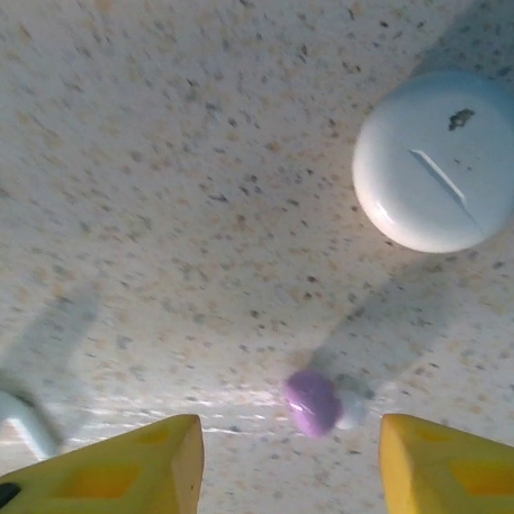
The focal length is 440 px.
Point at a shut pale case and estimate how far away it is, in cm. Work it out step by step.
Pixel: (443, 161)
Edges: (390, 239), (494, 83)
Size in the image = √((494 - 390)² + (239 - 83)²) = 187 px
Actual size ≈ 4.9 cm
Distance from the camera = focal length · actual size / size in the image = 440 · 4.9 / 187 = 11.5 cm
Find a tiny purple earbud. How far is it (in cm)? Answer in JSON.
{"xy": [314, 400], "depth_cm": 13.5}
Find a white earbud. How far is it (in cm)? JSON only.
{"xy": [2, 417], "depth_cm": 13.6}
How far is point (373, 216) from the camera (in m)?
0.124
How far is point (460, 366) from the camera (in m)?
0.146
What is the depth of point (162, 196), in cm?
13.3
